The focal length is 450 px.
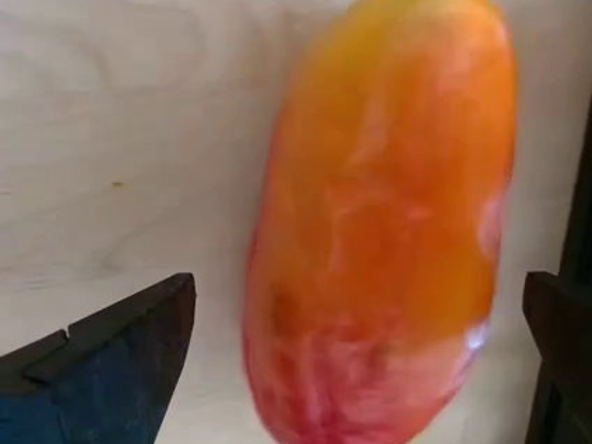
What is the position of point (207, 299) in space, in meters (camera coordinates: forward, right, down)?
(0.136, -0.026, 0.023)

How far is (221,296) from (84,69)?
0.07 meters

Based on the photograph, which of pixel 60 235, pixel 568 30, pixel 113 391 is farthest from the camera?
pixel 568 30

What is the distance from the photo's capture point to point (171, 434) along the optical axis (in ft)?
0.49

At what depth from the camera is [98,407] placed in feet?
0.23

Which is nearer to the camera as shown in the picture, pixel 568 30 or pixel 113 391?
pixel 113 391

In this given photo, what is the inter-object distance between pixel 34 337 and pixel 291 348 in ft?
0.23

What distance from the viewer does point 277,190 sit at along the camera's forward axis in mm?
108

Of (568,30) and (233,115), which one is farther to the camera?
(568,30)

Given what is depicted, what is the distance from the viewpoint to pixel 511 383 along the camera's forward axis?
194 mm

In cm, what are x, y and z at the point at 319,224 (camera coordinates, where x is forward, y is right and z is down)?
(9.9, 0.5, 0.0)

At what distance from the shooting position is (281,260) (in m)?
0.11

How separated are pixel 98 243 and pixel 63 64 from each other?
4.5cm

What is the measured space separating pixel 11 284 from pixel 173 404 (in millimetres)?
61

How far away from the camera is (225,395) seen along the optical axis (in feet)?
0.49

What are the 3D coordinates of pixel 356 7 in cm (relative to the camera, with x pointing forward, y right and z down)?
(10.3, 1.4, -5.0)

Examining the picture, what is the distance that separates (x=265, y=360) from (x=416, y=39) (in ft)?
0.26

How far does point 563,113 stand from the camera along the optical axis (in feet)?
0.49

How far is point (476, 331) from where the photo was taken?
4.14 inches

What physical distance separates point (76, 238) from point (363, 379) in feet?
0.26

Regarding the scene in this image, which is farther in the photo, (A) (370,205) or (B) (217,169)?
(B) (217,169)

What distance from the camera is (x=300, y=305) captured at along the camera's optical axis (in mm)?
103

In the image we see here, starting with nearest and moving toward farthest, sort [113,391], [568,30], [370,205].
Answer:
[113,391] → [370,205] → [568,30]
